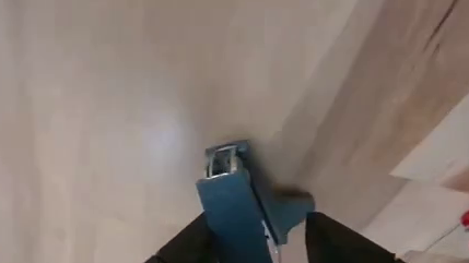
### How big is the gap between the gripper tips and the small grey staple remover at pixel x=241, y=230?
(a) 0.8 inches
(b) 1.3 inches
a

